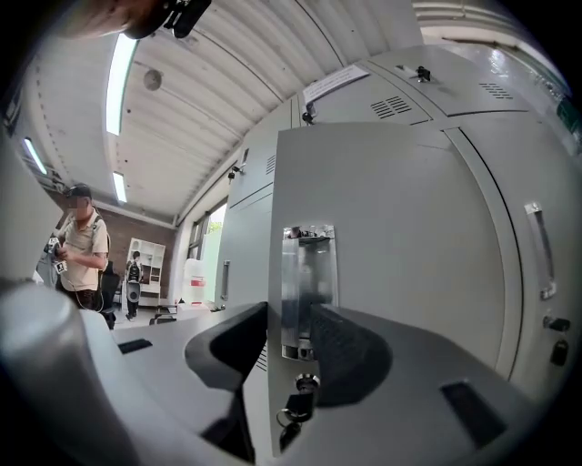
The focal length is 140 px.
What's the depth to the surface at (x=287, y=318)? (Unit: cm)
I'd say 10.1 cm.

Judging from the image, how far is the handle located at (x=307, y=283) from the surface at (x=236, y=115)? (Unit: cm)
Roughly 193.4 cm in a straight line.

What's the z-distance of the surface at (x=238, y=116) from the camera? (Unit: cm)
Its depth is about 126.0 cm.

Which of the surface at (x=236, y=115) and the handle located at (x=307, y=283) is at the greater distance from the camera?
My answer is the surface at (x=236, y=115).

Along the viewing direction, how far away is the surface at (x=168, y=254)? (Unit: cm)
It's about 320.5 cm away.

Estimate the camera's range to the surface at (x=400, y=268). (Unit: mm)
About 95 mm.

